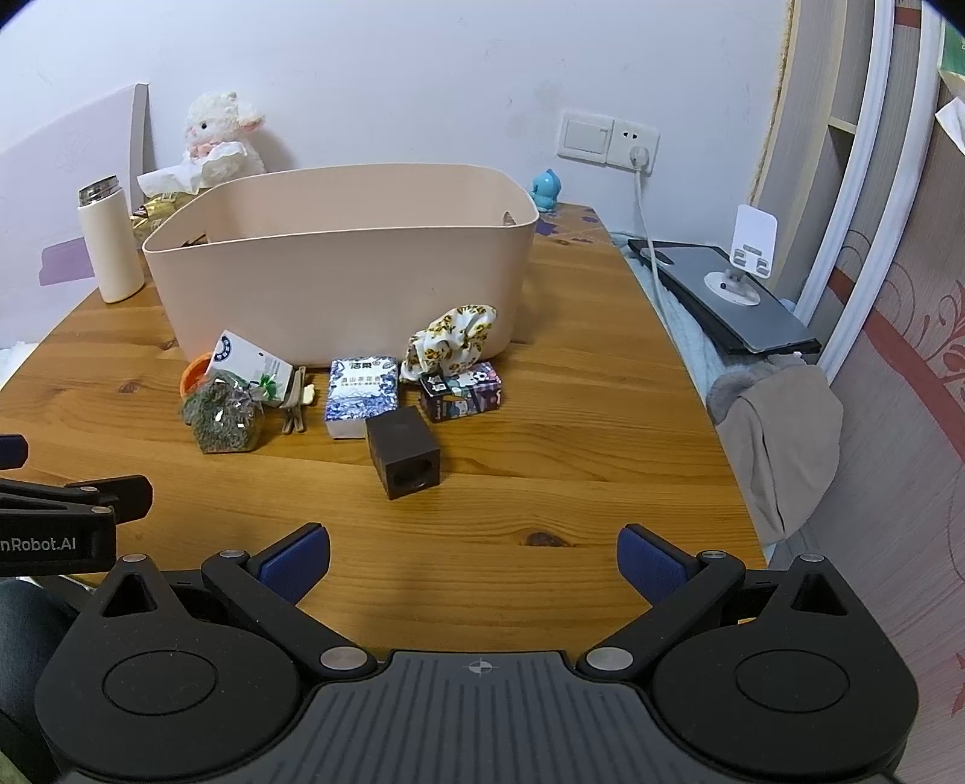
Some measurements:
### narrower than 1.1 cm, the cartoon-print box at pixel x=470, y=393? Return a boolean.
False

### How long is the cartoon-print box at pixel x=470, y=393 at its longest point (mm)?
Somewhere around 56 mm.

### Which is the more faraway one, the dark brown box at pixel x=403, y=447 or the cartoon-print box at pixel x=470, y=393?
The cartoon-print box.

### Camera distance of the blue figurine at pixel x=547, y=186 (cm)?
The camera is 63.6 cm from the blue figurine at pixel x=547, y=186.

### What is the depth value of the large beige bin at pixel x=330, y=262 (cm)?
Maybe 25.7 cm.

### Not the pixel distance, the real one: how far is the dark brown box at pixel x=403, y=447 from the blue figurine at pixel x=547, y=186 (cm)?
About 56.9 cm apart.

